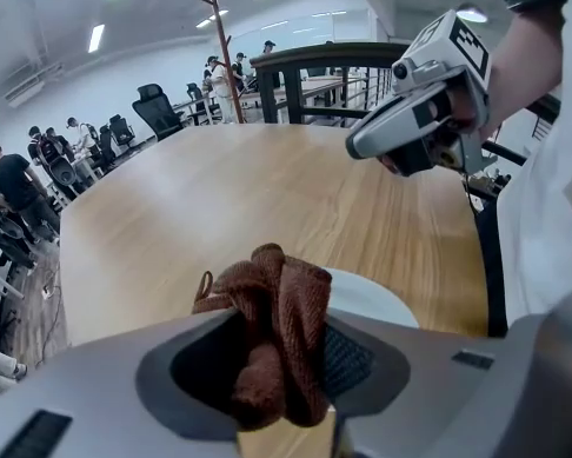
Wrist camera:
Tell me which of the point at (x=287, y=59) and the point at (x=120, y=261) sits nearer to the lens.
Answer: The point at (x=120, y=261)
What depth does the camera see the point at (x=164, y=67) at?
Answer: About 98.9 inches
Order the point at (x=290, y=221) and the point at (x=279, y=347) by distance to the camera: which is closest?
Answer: The point at (x=279, y=347)
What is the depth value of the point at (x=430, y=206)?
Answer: About 9.5 inches
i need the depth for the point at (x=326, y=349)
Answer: About 3.1 inches
